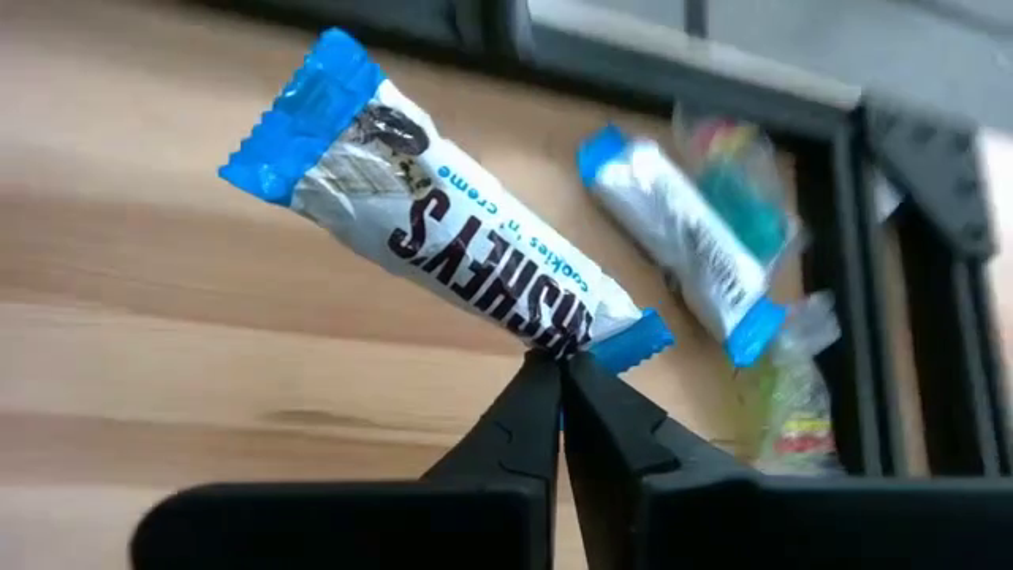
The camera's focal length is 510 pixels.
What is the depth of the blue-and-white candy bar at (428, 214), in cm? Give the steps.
Real size ~ 7.5 cm
Edge pixels: (275, 99), (601, 346)
Size in pixels = sqrt((601 - 275)**2 + (346 - 99)**2) = 409 px
Distance from the camera = focal length * real size / size in pixels = 510 * 7.5 / 409 = 9.4 cm
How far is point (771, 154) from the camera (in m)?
0.200
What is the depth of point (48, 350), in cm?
13.2
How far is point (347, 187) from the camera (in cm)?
8.8
